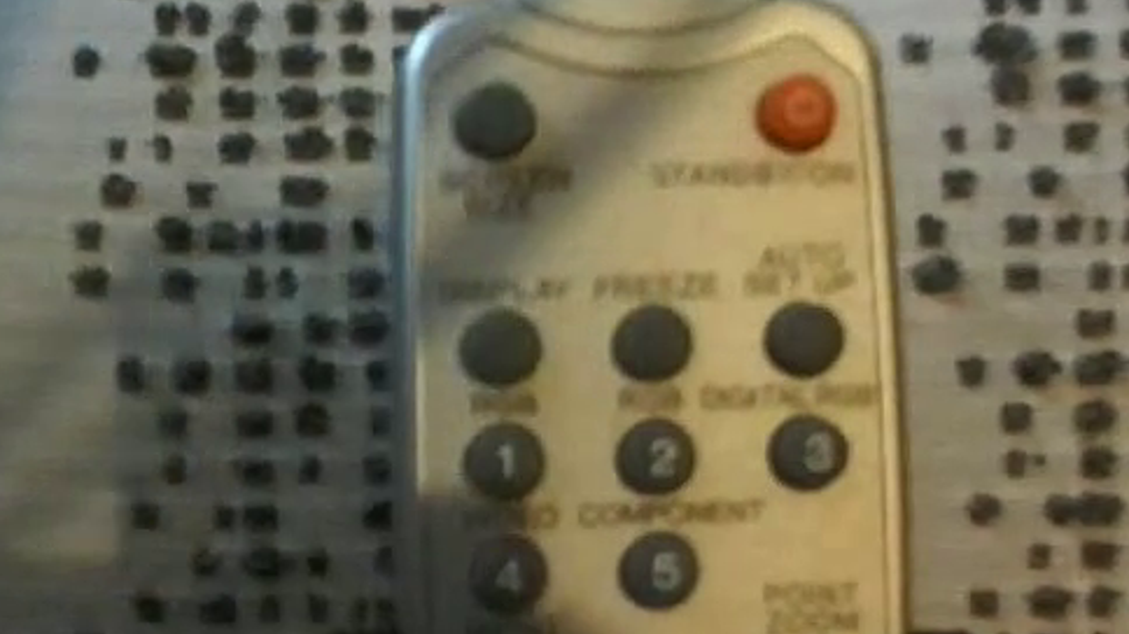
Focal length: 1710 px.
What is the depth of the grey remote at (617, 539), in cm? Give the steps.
Physical size ≈ 4.6 cm
Edge pixels: (400, 539), (906, 539)
Apparent size = 906 - 400 = 506 px
Distance from the camera = focal length * physical size / apparent size = 1710 * 4.6 / 506 = 15.5 cm
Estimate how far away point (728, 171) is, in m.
0.155
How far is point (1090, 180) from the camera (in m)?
0.241
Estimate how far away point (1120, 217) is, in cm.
24.1
